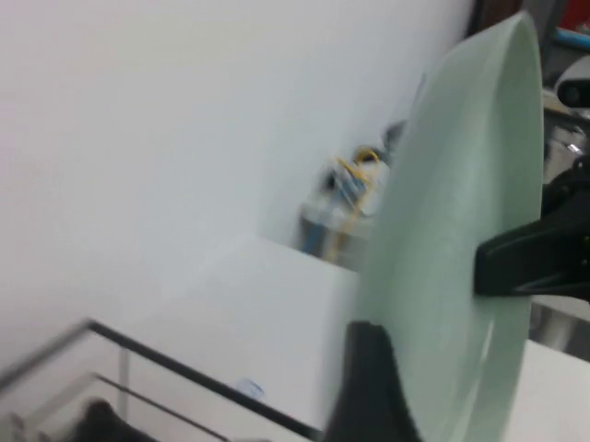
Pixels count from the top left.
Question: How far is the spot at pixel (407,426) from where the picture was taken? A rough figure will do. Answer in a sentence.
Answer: The spot at pixel (407,426) sits about 74 mm away.

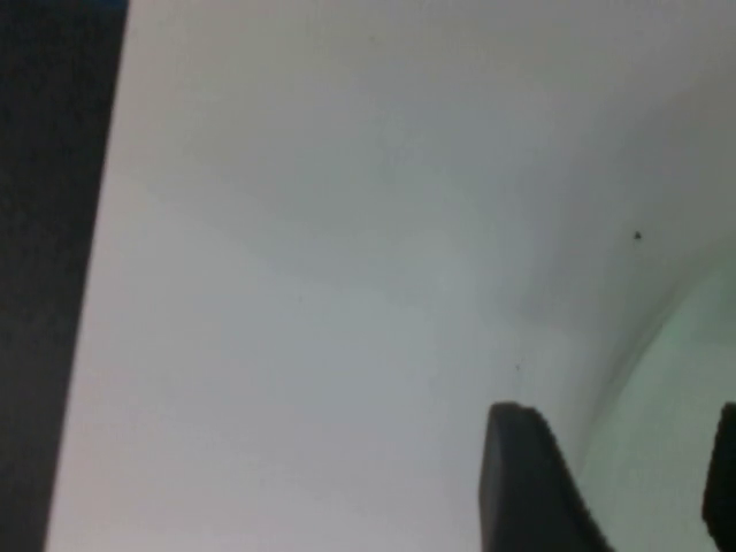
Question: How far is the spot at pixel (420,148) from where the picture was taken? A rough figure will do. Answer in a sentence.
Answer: The spot at pixel (420,148) sits about 178 mm away.

